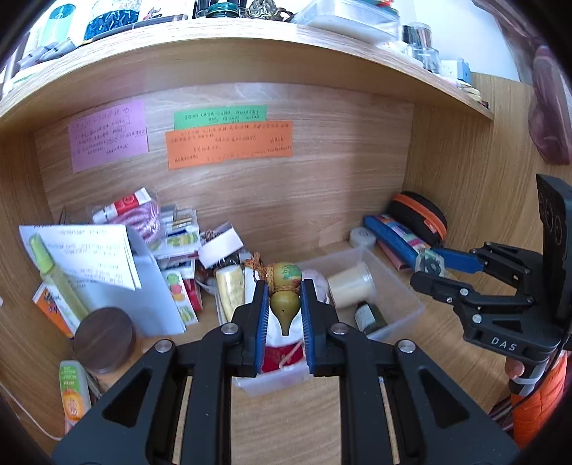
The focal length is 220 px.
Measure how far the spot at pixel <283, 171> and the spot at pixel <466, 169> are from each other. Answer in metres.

0.380 m.

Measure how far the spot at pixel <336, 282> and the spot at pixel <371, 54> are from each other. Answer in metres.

0.295 m.

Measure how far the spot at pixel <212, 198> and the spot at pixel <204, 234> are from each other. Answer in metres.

0.062 m.

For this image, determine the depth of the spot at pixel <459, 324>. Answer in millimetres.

283 mm.

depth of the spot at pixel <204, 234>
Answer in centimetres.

34.9 cm.

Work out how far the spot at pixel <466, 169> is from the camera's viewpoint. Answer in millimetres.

323 mm.

